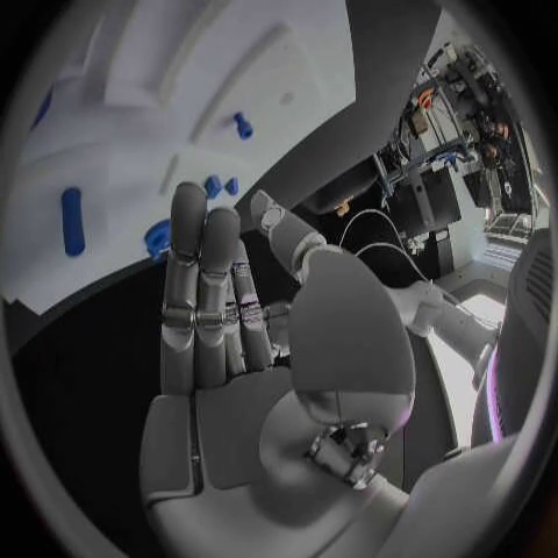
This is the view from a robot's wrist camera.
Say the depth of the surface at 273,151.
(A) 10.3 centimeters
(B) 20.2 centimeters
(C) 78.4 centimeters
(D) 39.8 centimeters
B
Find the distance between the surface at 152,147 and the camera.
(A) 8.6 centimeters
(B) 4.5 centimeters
A
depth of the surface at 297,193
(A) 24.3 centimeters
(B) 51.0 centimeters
B
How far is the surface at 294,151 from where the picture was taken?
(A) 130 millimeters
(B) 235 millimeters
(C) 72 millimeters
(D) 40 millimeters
B
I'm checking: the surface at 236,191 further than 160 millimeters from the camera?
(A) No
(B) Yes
B
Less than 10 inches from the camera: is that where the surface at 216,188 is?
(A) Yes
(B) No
A
